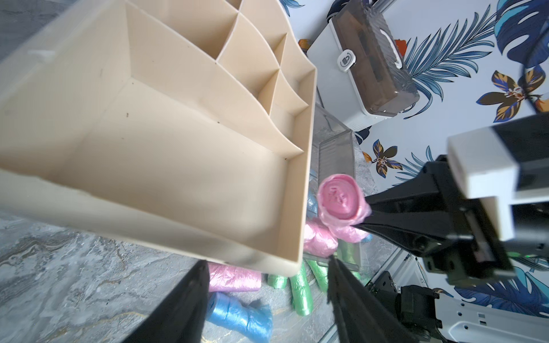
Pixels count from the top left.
Question: How far must you still advance to be level with the pink roll near (229, 279)?
Answer: 13.8 cm

Question: How far must you still advance to be level with the organizer near (157, 99)?
Answer: 7.4 cm

Question: Do we move right or left to line up with the pink roll near (229, 279)?
Answer: Left

Question: Is the organizer near (157, 99) on the left or right of the gripper as seen in the photo?
Answer: Left

